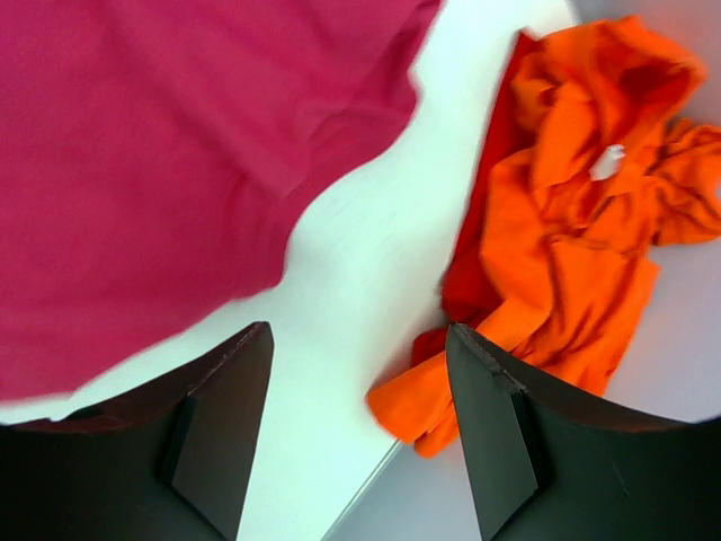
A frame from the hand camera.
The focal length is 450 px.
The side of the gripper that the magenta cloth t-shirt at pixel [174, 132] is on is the left.
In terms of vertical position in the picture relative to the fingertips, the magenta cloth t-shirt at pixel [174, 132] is further up.
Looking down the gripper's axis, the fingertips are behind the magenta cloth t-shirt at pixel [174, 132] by 14.0 centimeters.
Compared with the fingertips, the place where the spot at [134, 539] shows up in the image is lower.
